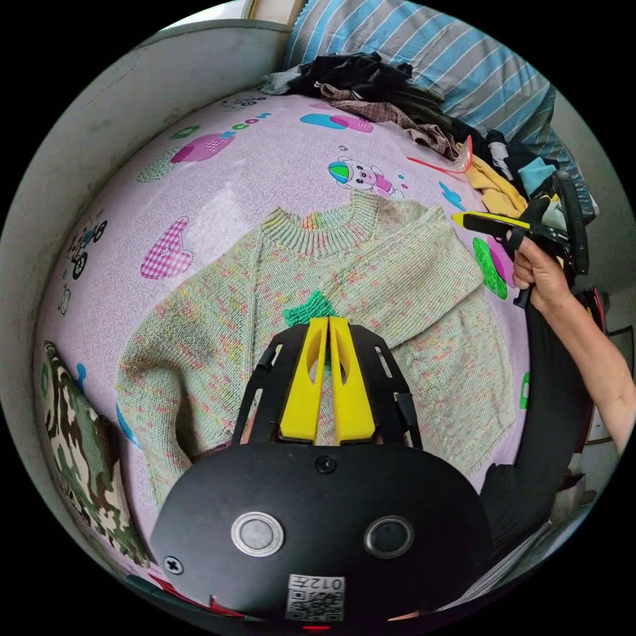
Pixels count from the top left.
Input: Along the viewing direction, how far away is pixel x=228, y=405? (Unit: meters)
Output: 0.147 m
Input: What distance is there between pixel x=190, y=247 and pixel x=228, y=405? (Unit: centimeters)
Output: 19.6 cm
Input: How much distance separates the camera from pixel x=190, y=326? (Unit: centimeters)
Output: 15.1 cm
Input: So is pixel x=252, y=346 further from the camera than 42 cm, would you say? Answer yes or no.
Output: no
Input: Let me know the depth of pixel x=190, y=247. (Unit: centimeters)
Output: 19.2 cm
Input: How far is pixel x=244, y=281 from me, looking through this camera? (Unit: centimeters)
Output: 18.7 cm
